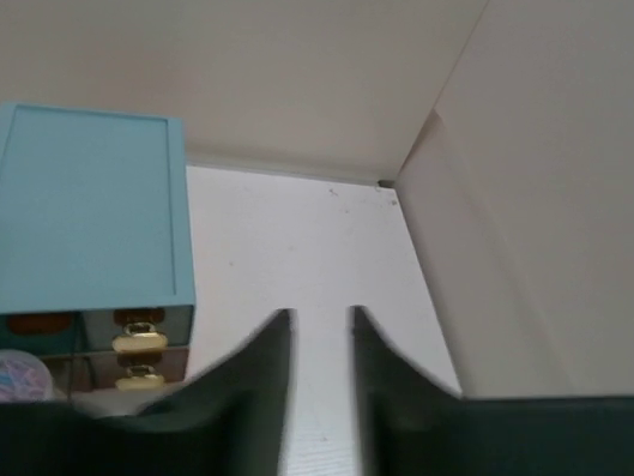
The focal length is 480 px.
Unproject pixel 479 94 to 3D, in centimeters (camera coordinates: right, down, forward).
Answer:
(20.2, -17.8, 58.3)

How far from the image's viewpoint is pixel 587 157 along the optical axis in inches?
16.63

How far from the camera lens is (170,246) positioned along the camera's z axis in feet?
1.30

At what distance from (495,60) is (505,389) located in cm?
38.0

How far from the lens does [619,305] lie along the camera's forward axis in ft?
1.24

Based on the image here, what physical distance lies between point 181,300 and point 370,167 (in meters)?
0.47

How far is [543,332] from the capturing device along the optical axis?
0.45 meters

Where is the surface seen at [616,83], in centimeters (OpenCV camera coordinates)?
(25.9, -13.4, 39.9)

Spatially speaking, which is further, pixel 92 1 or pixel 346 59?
pixel 346 59

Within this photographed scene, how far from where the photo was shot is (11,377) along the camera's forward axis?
0.32 m

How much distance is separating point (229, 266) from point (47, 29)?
1.082 ft

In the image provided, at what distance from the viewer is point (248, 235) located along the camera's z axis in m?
0.62

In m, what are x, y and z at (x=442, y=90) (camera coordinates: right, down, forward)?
(0.178, -0.208, 0.668)

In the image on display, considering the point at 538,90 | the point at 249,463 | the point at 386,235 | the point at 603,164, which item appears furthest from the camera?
the point at 386,235

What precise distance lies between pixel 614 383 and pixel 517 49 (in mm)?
363

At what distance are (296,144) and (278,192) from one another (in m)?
0.08

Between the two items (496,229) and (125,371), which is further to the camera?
(496,229)

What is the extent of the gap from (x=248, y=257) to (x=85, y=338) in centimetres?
25.1

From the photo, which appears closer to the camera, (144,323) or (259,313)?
(144,323)

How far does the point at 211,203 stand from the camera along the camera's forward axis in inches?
25.26

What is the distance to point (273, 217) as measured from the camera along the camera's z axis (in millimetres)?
654

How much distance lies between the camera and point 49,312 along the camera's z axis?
33.6cm

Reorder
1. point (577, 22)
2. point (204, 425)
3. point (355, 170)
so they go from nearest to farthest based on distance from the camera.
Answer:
point (204, 425), point (577, 22), point (355, 170)
